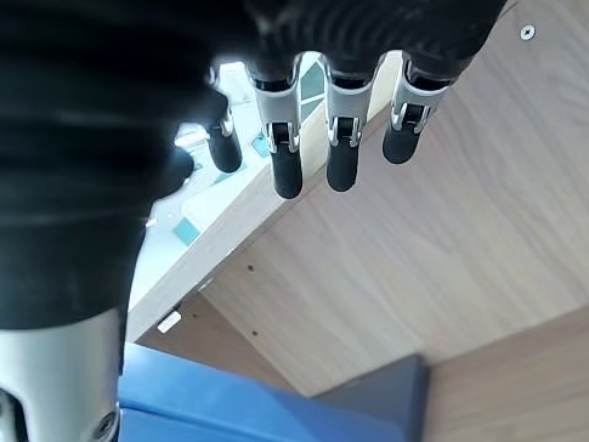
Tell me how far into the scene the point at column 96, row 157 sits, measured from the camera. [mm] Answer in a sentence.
From the viewpoint of this photo, the point at column 96, row 157 is 63 mm away.
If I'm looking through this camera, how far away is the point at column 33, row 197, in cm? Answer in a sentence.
The distance between the lens and the point at column 33, row 197 is 6.4 cm.
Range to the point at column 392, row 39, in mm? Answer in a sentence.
The distance between the lens and the point at column 392, row 39 is 76 mm.
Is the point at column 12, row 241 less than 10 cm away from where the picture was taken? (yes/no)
Yes.
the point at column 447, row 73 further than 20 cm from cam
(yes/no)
No.
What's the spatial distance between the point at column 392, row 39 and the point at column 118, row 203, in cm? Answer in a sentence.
From the point at column 392, row 39 to the point at column 118, row 203 it is 6.0 cm.
